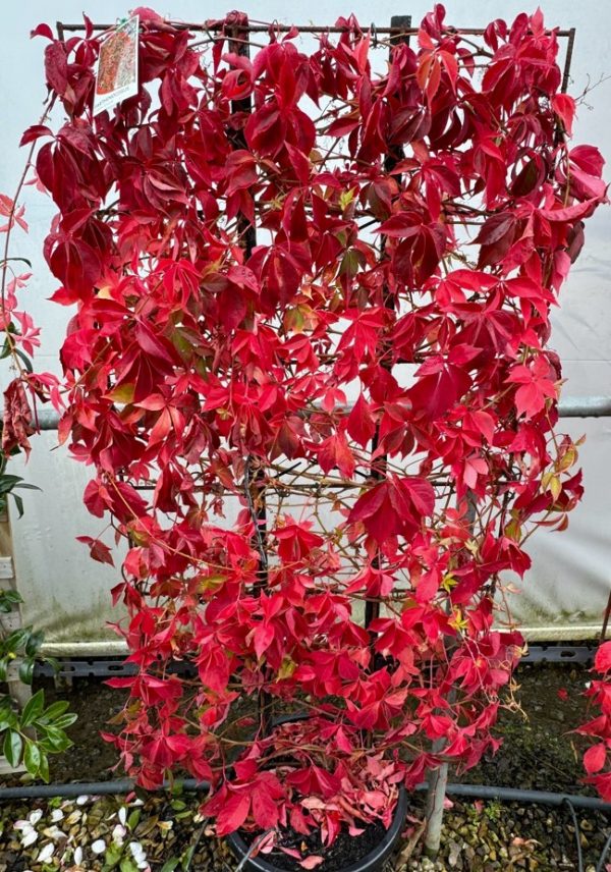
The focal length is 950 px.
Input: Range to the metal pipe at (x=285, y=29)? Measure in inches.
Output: 64.1 inches.
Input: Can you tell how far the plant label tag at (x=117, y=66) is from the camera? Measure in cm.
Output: 146.6 centimetres, roughly.
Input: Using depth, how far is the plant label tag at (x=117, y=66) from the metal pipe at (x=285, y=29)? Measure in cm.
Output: Close to 32.9 centimetres.
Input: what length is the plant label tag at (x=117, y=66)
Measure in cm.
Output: Somewhere around 16.3 centimetres.
